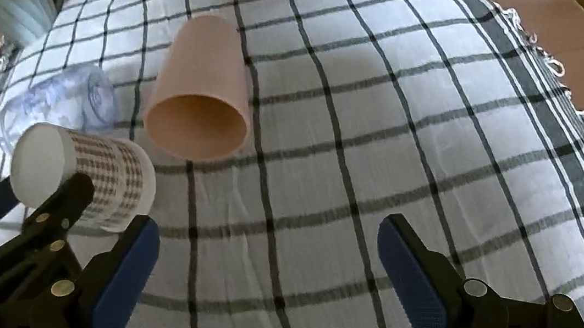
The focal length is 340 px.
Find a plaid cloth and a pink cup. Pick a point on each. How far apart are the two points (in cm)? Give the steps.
Plaid cloth: at (398, 92), depth ≈ 26.6 cm
Pink cup: at (197, 116), depth ≈ 26.8 cm
Difference in the image plane ≈ 16.7 cm
Depth difference = 26.8 - 26.6 = 0.2 cm
Distance = √(difference in the image plane² + depth difference²) = √(16.7² + 0.2²) = 16.7 cm
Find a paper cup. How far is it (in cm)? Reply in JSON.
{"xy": [47, 154], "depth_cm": 16.4}
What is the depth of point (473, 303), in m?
0.062
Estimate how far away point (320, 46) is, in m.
0.310
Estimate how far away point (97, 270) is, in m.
0.076
